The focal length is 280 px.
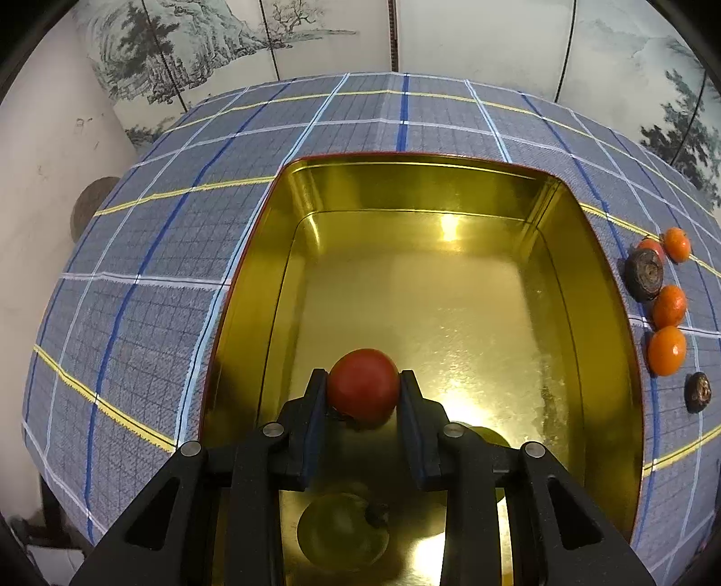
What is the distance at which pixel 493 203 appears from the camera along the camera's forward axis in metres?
0.161

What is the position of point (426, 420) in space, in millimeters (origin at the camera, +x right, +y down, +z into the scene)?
(21, 37, 81)

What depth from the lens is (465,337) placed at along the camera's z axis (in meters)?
0.138

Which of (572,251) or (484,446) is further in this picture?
(572,251)

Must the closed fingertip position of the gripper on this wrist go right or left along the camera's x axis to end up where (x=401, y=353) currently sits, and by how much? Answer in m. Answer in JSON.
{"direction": "right", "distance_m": 0.020}

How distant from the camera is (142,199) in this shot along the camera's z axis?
24.2cm

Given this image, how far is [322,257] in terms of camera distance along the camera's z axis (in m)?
0.166

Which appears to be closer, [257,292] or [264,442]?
[264,442]

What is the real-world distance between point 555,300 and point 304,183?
0.172 m

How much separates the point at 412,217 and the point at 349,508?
16.8 centimetres

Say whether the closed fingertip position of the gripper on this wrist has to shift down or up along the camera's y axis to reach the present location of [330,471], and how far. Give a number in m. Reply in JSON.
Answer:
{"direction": "down", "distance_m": 0.043}

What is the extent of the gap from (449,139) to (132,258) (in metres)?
0.331

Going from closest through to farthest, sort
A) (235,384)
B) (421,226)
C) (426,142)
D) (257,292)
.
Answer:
1. (235,384)
2. (257,292)
3. (421,226)
4. (426,142)

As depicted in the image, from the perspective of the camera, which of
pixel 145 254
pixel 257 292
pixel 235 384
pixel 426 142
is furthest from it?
pixel 426 142

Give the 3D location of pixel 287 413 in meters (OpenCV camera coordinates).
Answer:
(-0.024, 0.036, 0.084)

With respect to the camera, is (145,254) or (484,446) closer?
(484,446)

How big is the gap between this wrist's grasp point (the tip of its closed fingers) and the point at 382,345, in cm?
2.0

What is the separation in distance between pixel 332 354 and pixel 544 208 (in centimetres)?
16.5

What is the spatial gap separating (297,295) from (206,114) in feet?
1.512

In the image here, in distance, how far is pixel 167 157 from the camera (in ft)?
0.941

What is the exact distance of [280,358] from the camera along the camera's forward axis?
13.9cm

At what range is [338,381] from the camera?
10.4 centimetres

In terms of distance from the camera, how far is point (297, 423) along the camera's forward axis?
79 mm

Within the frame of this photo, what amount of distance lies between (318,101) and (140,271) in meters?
0.307

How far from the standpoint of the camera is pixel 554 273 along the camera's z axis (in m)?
0.150

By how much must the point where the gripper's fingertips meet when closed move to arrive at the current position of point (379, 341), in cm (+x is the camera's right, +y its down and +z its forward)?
(0.9, -1.6, 1.0)

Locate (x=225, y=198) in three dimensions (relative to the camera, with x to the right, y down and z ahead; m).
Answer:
(-0.120, -0.095, 0.212)
